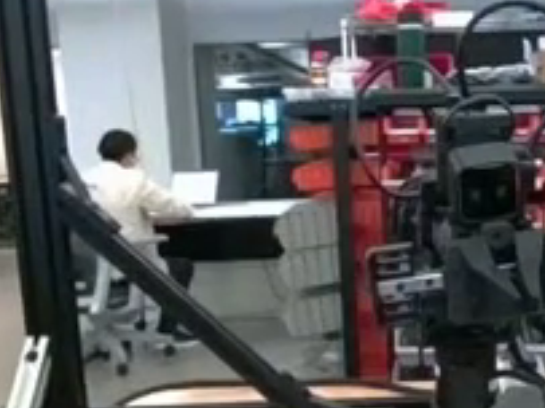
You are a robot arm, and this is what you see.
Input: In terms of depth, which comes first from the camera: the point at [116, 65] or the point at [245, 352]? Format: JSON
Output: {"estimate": "point at [245, 352]"}
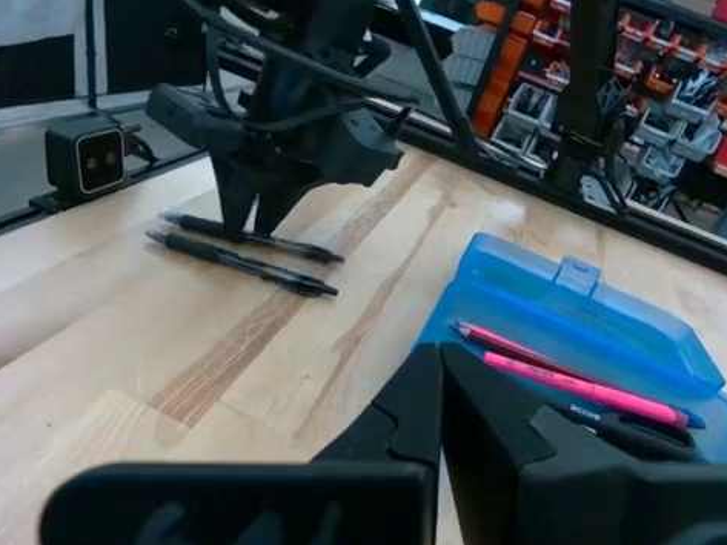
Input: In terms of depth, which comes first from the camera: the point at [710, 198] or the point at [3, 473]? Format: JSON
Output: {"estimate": "point at [3, 473]"}
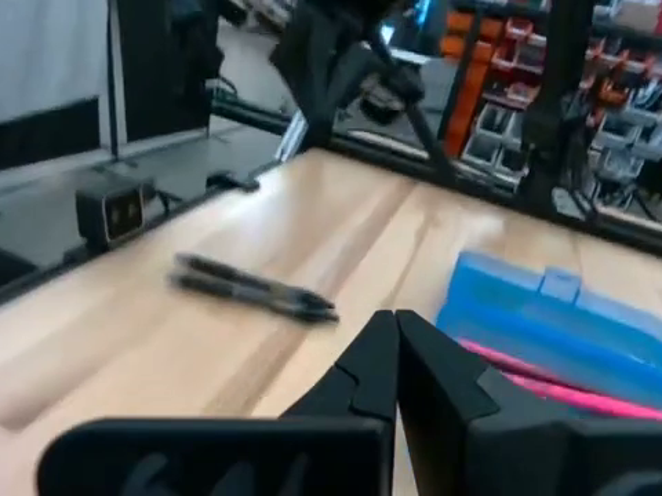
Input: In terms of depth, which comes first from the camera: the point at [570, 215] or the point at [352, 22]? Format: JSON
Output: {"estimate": "point at [352, 22]"}
